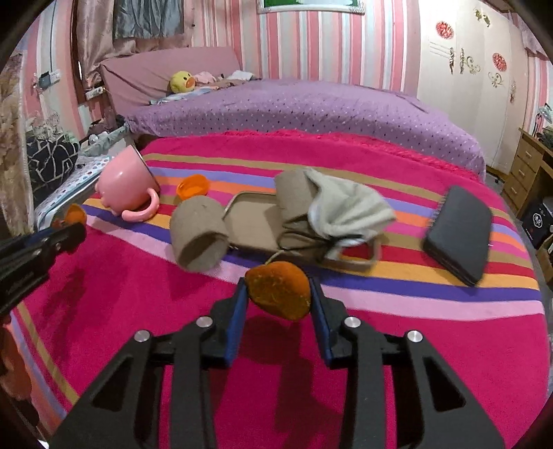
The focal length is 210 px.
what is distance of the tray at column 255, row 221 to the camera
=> 20.8 centimetres
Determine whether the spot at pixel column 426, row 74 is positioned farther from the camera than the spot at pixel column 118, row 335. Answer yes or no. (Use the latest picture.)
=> yes
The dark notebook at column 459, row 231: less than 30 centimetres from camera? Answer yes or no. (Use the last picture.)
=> yes
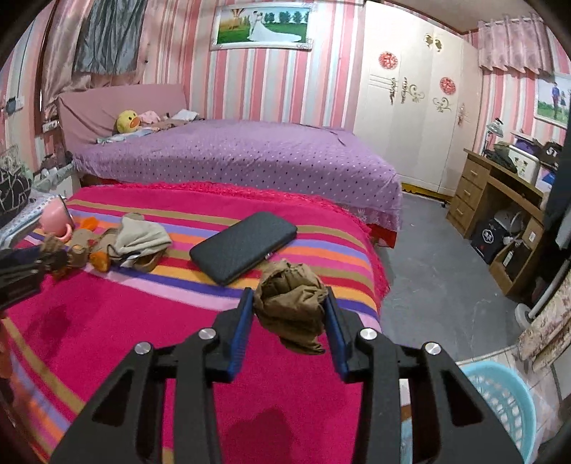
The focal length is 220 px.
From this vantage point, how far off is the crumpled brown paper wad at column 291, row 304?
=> 9.9 centimetres
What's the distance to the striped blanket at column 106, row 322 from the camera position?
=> 17.7 centimetres
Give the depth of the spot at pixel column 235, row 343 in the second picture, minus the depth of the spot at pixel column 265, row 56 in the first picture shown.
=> -209.1 centimetres
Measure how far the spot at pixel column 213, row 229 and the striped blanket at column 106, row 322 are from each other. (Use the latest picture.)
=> 22.1 centimetres
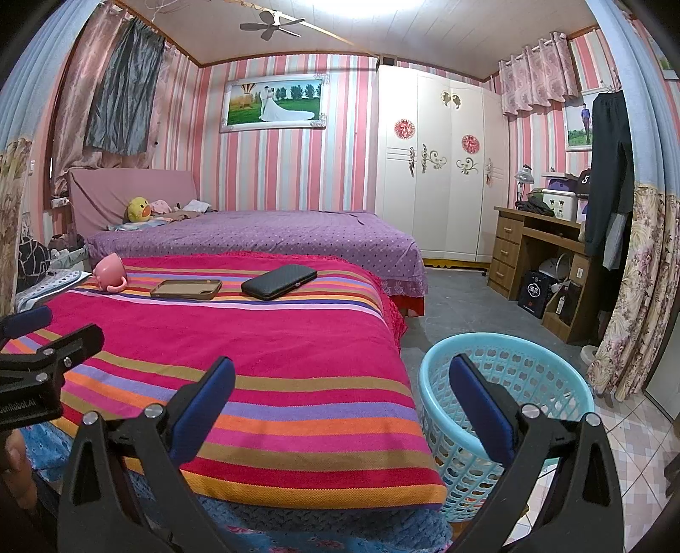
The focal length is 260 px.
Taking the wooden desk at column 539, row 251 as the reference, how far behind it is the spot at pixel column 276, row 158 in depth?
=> 117.1 centimetres
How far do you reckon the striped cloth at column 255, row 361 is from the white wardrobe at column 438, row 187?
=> 265.2 centimetres
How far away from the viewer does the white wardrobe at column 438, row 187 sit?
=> 245.4 centimetres
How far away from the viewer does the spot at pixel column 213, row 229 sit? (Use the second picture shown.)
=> 34.7 centimetres
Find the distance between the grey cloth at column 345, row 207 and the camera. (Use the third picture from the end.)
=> 16.9 centimetres
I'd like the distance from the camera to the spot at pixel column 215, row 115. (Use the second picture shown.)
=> 265.1 centimetres
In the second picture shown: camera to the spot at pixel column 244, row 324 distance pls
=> 8.7 centimetres
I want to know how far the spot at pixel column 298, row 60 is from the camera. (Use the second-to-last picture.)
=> 216.8 centimetres
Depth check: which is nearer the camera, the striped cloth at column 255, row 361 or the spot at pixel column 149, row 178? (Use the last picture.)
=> the striped cloth at column 255, row 361
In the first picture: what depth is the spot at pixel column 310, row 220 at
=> 16.4 centimetres
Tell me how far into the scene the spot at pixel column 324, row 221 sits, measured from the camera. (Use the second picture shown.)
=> 38.1 centimetres
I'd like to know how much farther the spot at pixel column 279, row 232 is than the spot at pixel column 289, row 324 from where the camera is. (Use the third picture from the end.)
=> 6.1 centimetres
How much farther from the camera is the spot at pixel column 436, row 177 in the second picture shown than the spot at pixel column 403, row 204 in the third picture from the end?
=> 190.8 centimetres
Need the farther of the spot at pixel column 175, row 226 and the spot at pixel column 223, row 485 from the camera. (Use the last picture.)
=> the spot at pixel column 175, row 226
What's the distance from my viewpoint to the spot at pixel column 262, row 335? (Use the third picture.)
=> 33.3 centimetres
